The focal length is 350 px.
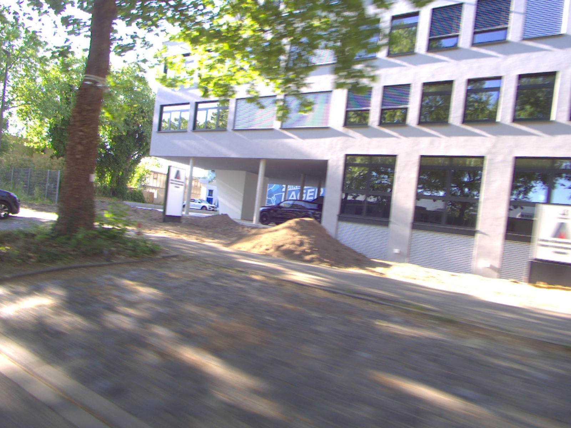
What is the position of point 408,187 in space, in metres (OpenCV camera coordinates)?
(5.69, -1.16, 16.67)

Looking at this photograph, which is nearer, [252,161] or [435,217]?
[435,217]

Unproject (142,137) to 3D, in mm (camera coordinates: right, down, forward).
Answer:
(-22678, -11639, 55033)

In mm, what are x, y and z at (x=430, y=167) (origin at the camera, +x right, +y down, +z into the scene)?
(6624, -2027, 16448)

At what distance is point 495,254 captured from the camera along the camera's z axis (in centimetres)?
1488

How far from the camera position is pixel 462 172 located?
19270 mm

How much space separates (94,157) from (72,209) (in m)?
1.10

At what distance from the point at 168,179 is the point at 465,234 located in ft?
46.5

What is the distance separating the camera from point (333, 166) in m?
18.5

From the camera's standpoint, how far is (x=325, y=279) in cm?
714

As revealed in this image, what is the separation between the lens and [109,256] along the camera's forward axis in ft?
22.2

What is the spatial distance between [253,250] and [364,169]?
44.1 feet

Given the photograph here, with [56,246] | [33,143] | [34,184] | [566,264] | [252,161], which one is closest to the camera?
[56,246]

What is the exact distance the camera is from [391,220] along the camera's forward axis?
16924 millimetres

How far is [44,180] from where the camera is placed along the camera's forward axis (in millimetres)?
23334

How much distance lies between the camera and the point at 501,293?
28.4ft

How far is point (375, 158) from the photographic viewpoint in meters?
18.1

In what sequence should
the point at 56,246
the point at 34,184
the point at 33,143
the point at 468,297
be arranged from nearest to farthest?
1. the point at 56,246
2. the point at 468,297
3. the point at 34,184
4. the point at 33,143

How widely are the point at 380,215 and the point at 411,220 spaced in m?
1.49

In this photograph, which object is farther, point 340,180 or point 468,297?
point 340,180

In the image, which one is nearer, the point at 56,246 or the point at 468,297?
the point at 56,246

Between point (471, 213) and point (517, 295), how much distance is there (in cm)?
780

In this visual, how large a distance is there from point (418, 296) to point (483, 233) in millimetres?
10220
